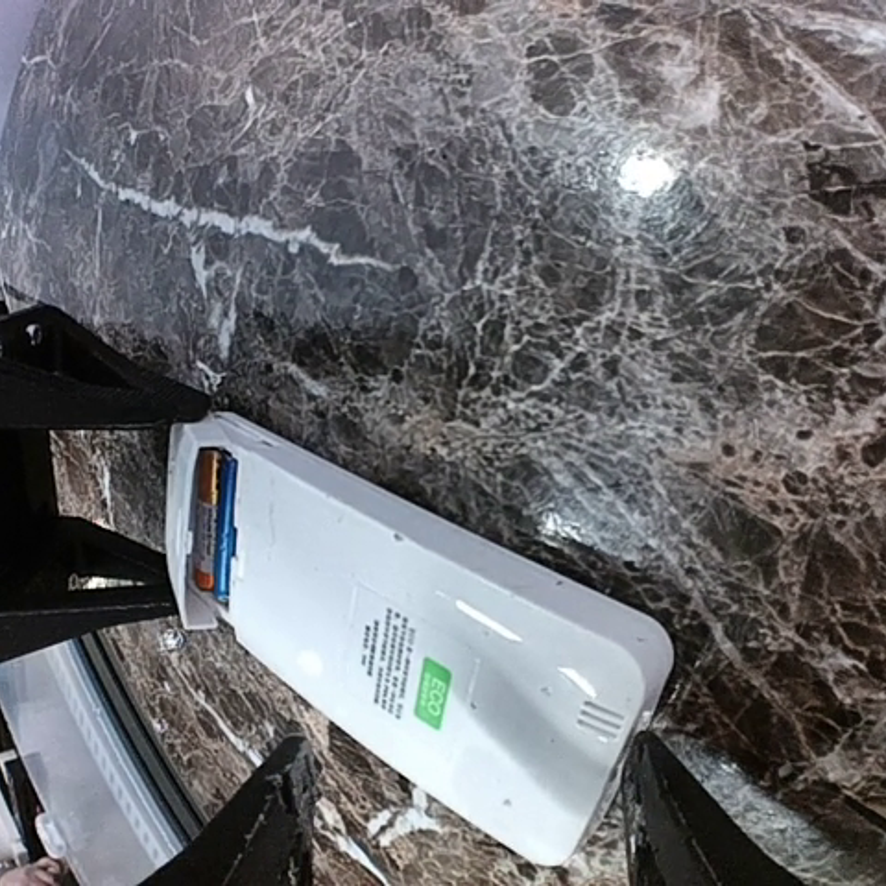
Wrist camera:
Calculate the gripper-frame translation, excluding approach, that aligns the gripper with the green label. 0.6 centimetres to the left; 0.1 centimetres up
If I'm looking through this camera, how far away is the green label? About 11.0 centimetres
